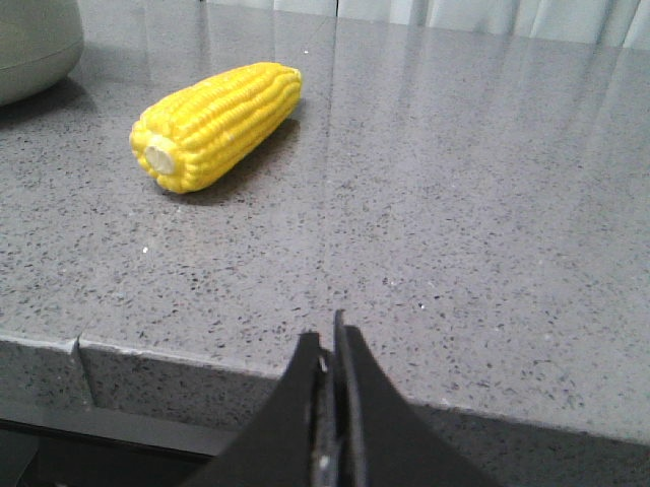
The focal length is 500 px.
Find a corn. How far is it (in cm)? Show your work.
Pixel: (190, 137)
Endpoints: (193, 85), (247, 153)
Span in the image = √((247 − 193)² + (153 − 85)²) = 87 px
Real span ≈ 4.7 cm
Depth = focal length × real span / span in the image = 500 × 4.7 / 87 = 27.0 cm
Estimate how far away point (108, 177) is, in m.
0.288
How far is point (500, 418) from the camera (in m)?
0.172
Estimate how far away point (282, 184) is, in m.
0.296
